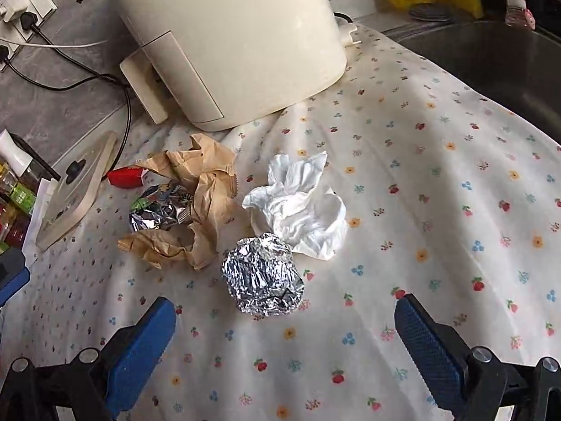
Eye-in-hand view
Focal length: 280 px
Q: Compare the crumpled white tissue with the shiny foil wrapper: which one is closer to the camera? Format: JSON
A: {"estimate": "crumpled white tissue"}
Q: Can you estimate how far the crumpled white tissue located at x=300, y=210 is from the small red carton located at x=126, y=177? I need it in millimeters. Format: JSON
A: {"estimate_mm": 236}
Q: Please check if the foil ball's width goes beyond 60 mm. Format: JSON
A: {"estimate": false}
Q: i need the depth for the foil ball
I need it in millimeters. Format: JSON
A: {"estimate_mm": 143}
